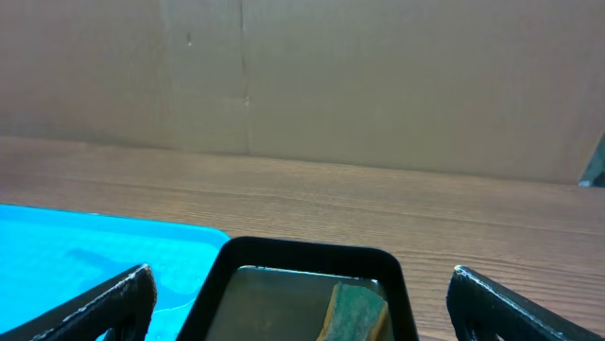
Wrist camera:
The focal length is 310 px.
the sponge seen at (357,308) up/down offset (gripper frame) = down 153 millimetres
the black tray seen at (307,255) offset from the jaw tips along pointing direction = 198 millimetres
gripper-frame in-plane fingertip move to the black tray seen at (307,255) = right 7 millimetres; down 156 millimetres
